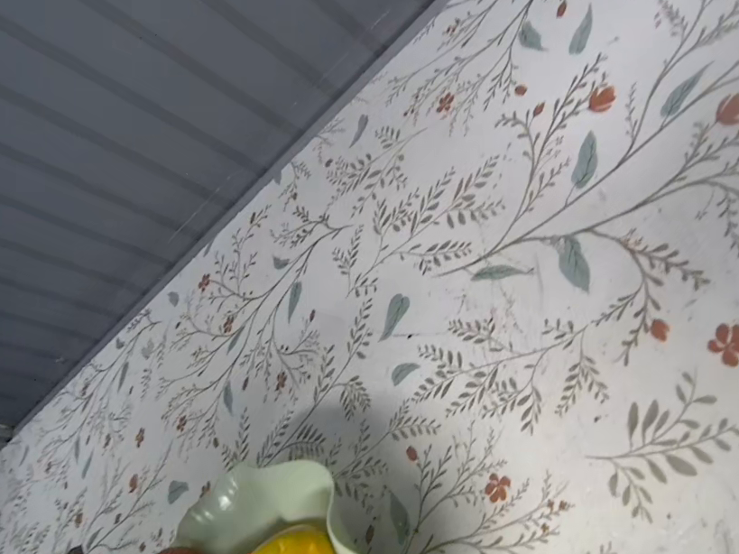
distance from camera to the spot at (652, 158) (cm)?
Approximately 28.4 centimetres.
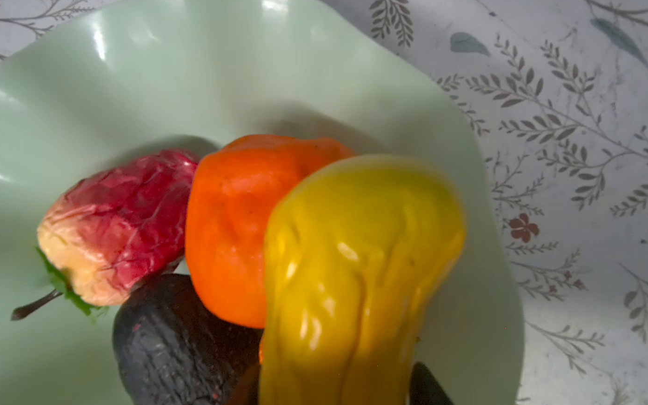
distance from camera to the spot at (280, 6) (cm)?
Approximately 11.5 centimetres.
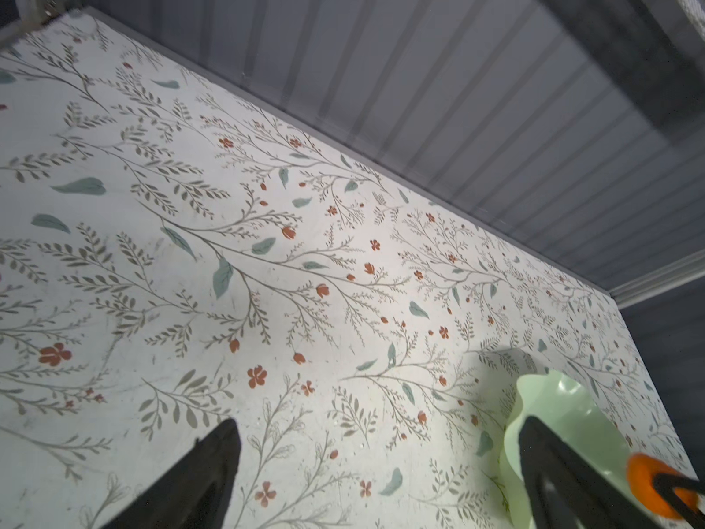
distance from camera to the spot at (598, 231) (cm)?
Approximately 59.9 centimetres.
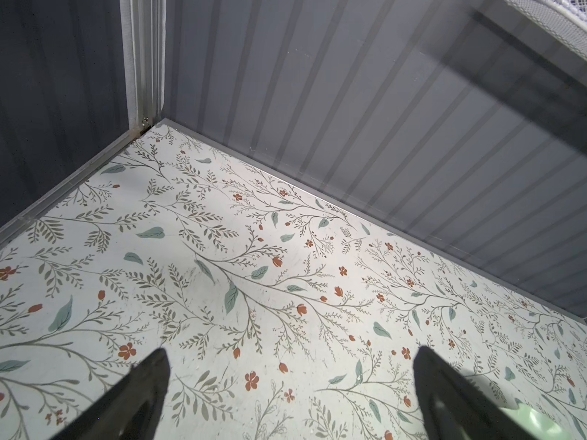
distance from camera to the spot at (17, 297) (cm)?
Approximately 23.1 centimetres.
